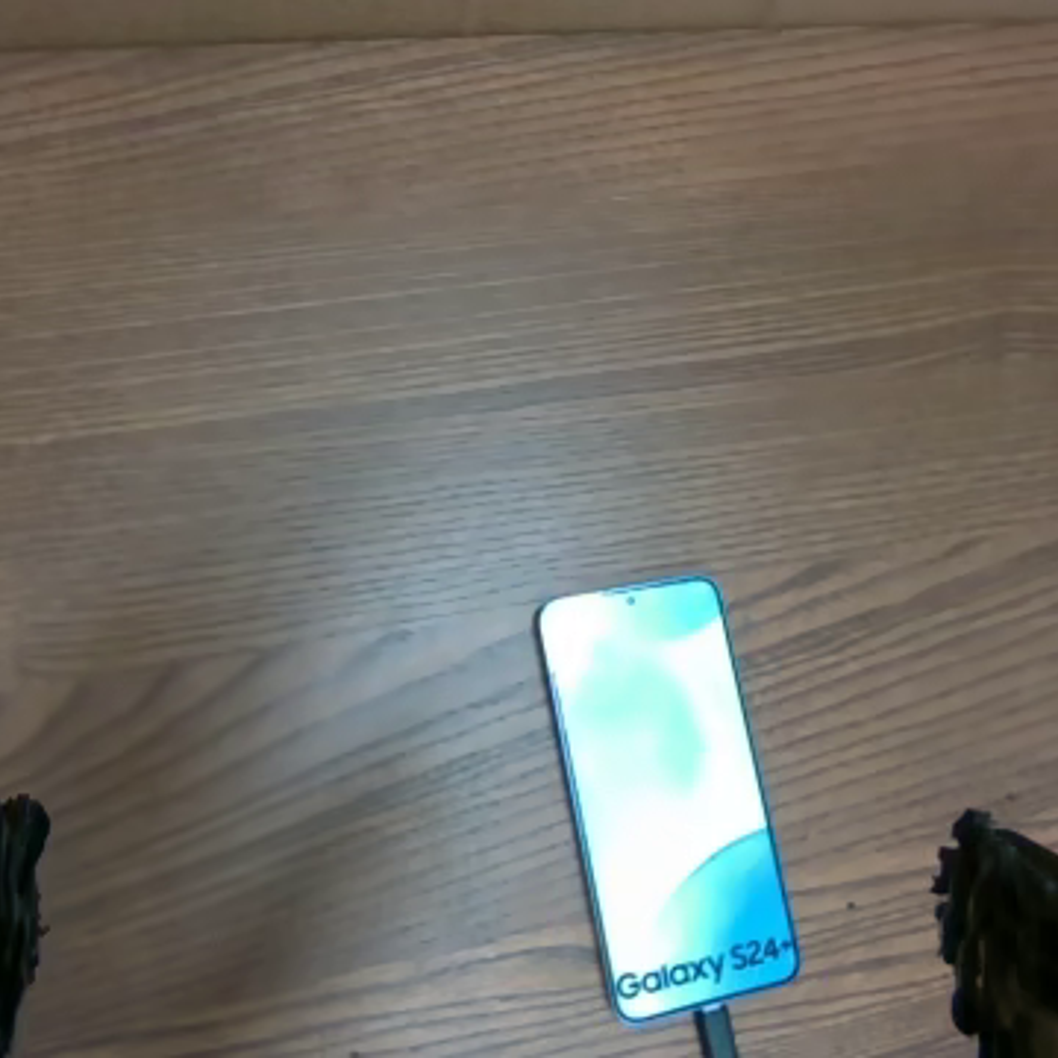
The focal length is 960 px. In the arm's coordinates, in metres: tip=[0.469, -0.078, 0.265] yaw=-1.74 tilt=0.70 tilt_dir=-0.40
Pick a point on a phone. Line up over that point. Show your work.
Phone: pixel (686, 880)
Spot straight below the gripper: (358, 776)
Gap right in the image ≈ 0.122 m
Gap up in the image ≈ -0.037 m
Image right, in the arm's axes = (cos(yaw), sin(yaw)) = (cos(-1.74), sin(-1.74)) = (-0.168, -0.986)
Image up, in the arm's axes = (-sin(yaw), cos(yaw)) = (0.986, -0.168)
Move = gap right × image right + gap up × image up = 0.122 × (-0.168, -0.986) + (-0.037) × (0.986, -0.168) = (-0.057, -0.114) m
Goal = tip + move = (0.469, -0.078) + (-0.057, -0.114) = (0.412, -0.192) m
Distance to move = √((-0.057)² + (-0.114)²) = 0.127 m
Lined up already (within 0.02 m)? 0.127 ≥ 0.02, so no
